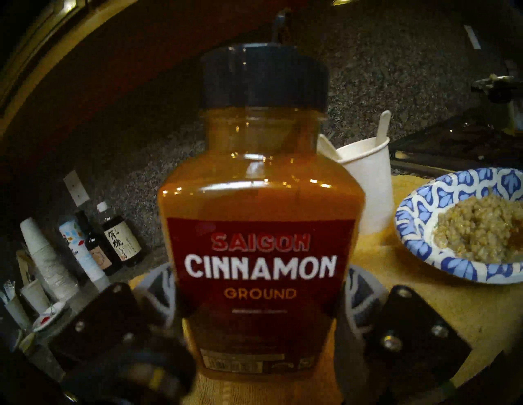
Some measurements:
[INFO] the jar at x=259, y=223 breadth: 74 millimetres
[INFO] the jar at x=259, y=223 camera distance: 68 millimetres
